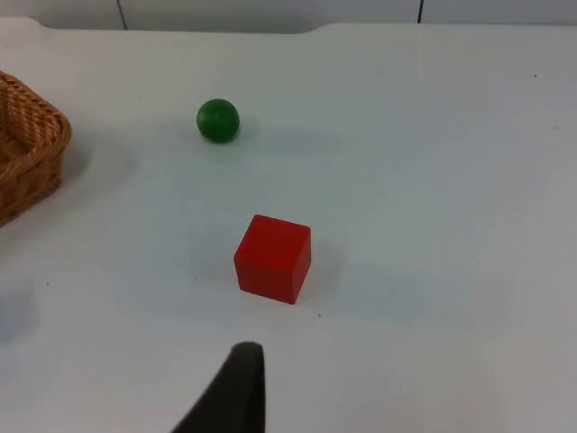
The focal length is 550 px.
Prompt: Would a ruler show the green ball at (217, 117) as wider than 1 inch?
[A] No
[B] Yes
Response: B

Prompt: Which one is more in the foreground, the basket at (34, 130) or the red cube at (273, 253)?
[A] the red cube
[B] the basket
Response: A

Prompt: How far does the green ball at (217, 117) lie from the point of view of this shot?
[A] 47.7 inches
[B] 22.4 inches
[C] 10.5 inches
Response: B

